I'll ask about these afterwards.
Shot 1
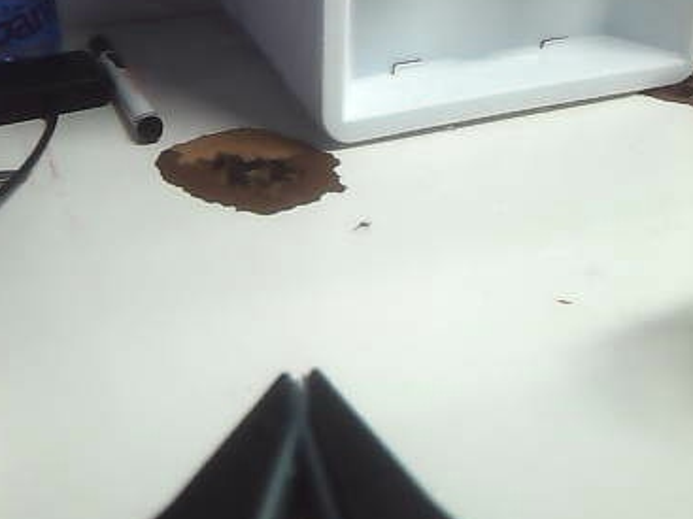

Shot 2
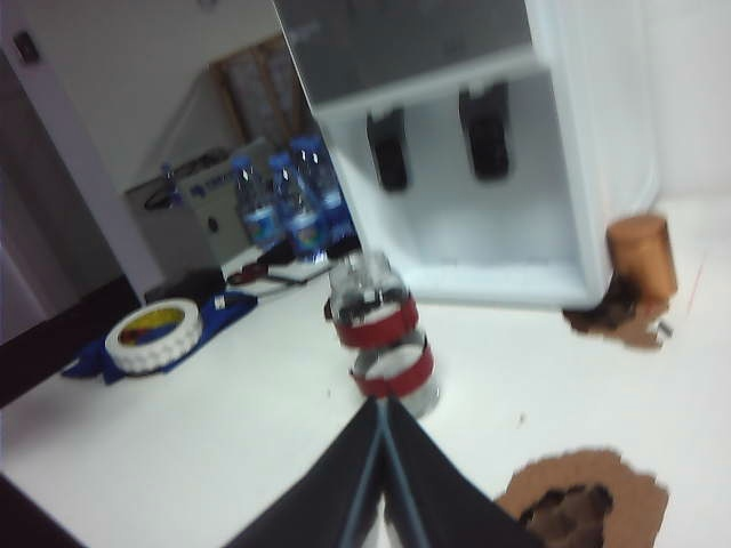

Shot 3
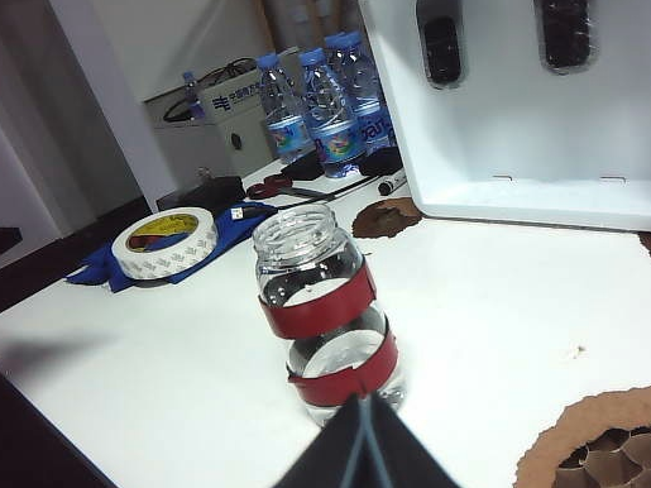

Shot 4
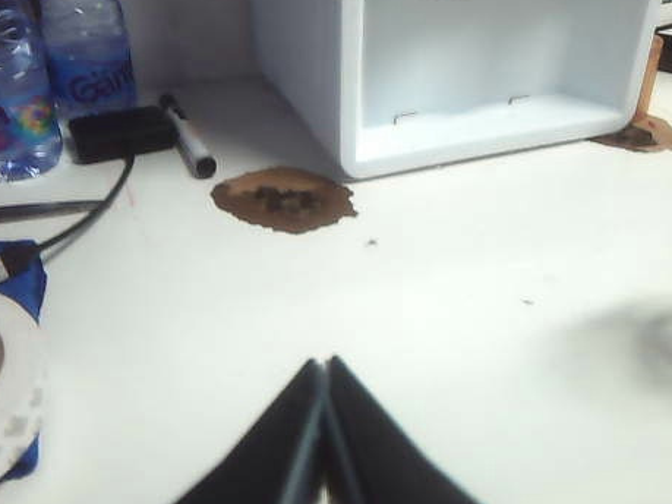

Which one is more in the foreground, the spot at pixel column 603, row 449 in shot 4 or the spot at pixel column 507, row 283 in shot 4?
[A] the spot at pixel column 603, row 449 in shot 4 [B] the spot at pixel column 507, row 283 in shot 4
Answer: [A]
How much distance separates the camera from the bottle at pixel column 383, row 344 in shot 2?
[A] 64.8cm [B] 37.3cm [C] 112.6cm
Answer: [B]
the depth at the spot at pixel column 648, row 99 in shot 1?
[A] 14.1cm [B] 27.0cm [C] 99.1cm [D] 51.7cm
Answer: [D]
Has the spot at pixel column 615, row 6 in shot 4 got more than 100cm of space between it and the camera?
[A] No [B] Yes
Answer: [A]
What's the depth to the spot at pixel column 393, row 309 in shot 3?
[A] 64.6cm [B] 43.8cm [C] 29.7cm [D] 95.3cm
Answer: [B]
